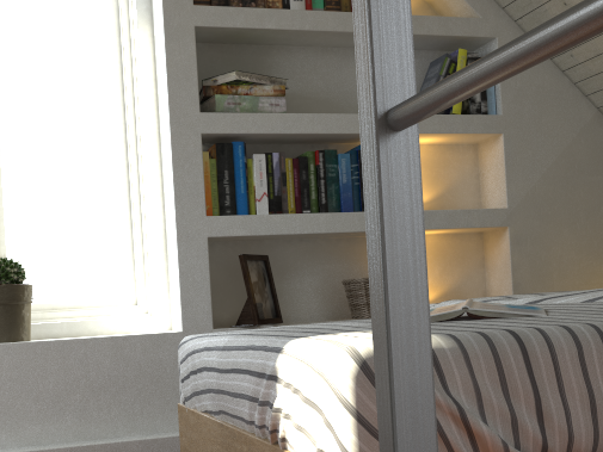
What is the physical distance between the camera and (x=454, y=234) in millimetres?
3733

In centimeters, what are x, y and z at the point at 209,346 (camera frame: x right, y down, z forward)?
(-20, 27, 238)

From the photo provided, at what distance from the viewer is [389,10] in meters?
0.72

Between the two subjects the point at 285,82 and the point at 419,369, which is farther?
the point at 285,82

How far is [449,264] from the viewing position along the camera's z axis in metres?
3.72

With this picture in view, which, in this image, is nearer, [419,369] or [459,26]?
[419,369]

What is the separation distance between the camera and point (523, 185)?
3.60 meters

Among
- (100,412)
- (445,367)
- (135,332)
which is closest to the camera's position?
(445,367)

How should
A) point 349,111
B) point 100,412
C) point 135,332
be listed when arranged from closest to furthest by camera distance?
point 100,412, point 135,332, point 349,111

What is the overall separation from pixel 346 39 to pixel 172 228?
877 mm

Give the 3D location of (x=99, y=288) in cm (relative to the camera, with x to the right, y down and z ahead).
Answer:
(-66, 21, 355)

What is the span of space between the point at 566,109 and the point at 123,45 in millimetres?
1525

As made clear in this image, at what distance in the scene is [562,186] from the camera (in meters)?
3.64

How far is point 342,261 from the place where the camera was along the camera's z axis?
361 centimetres

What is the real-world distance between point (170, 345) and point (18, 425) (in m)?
0.49

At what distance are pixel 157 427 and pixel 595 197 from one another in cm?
171

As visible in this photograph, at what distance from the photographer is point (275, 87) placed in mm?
3403

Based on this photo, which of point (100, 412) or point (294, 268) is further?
point (294, 268)

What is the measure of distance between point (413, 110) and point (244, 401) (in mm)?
1377

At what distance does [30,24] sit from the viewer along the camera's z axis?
11.7 feet

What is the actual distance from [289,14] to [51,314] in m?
1.22

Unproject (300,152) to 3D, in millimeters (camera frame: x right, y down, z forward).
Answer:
(-1, -249, 3608)

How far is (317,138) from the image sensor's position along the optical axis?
352cm
